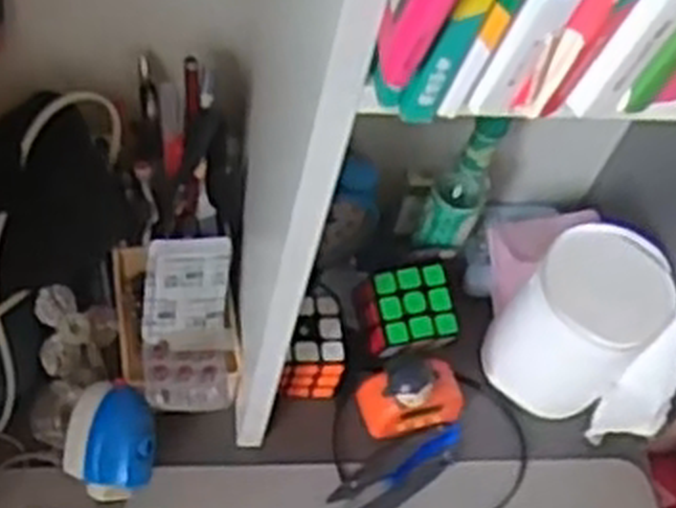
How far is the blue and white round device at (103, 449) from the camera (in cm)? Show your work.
Edge pixels: (106, 381), (106, 502)
Real span ≈ 8.3 cm
Span in pixels = 502 - 381 = 121 px
Focal length ≈ 1060 px
Distance from the camera = focal length * real span / span in pixels = 1060 * 8.3 / 121 = 72.7 cm
